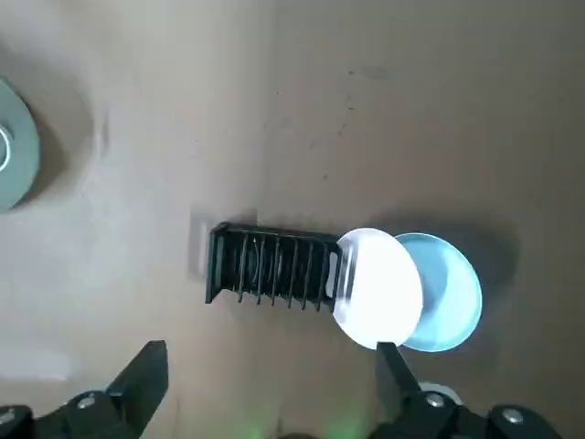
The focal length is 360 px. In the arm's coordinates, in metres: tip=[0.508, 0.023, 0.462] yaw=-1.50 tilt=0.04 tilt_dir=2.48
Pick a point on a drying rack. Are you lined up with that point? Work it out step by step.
Drying rack: pixel (273, 266)
Spot straight below the gripper: (296, 214)
Offset right in the picture: about -0.038 m
Offset up in the picture: about -0.084 m
Picture right, in the arm's axes = (cos(yaw), sin(yaw)) = (cos(-1.50), sin(-1.50)) = (0.071, -0.997)
Picture up, in the arm's axes = (-sin(yaw), cos(yaw)) = (0.997, 0.071)
Move = offset right * picture right + offset up * picture up = -0.038 * (0.071, -0.997) + (-0.084) * (0.997, 0.071) = (-0.086, 0.032) m
Goal = tip + move = (0.508, 0.023) + (-0.086, 0.032) = (0.422, 0.055) m
Length of the move = sqrt((-0.086)^2 + 0.032^2) = 0.092 m
Lined up (within 0.02 m)? 0.092 >= 0.02, so no
